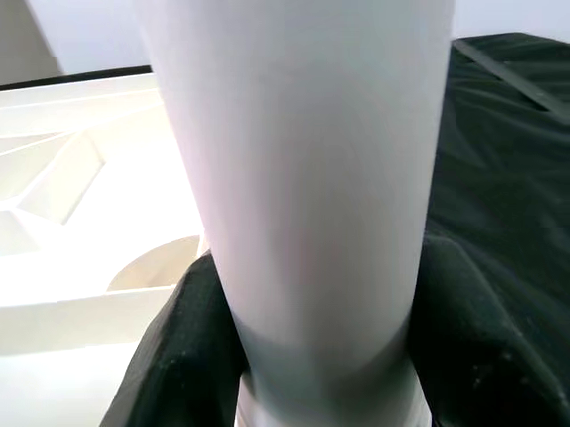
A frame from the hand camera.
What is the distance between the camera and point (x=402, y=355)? 6.5cm.
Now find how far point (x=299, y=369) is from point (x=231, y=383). 1.3cm.
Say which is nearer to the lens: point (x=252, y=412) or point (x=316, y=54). Point (x=316, y=54).
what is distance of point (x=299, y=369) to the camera 6.1cm.
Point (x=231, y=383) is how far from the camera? 6.3cm.
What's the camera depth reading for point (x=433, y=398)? 6.1cm.
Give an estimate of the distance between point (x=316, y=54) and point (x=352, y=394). 5.6cm.
